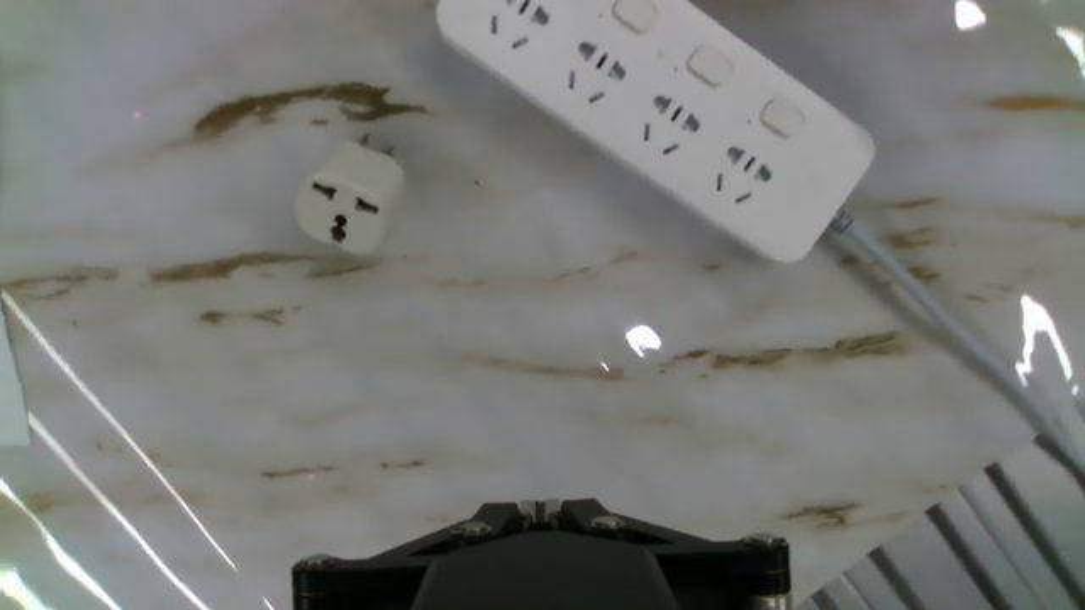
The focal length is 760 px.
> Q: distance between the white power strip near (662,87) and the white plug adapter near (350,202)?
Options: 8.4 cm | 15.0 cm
15.0 cm
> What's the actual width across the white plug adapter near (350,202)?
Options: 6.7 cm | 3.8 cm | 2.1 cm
3.8 cm
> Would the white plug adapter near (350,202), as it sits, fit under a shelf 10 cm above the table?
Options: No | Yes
Yes
